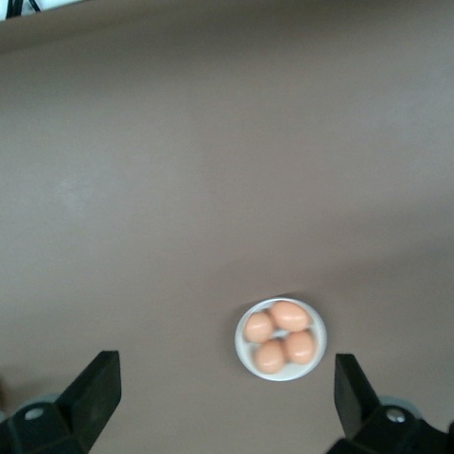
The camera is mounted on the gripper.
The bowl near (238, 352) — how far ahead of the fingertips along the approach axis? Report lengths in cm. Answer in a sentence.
Along where the gripper points, the separation between its tips and the bowl near (238, 352) is 33.4 cm.
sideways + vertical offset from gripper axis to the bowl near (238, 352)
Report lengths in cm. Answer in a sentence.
The sideways and vertical offset from the gripper's axis to the bowl near (238, 352) is 0.9 cm left and 15.4 cm down.
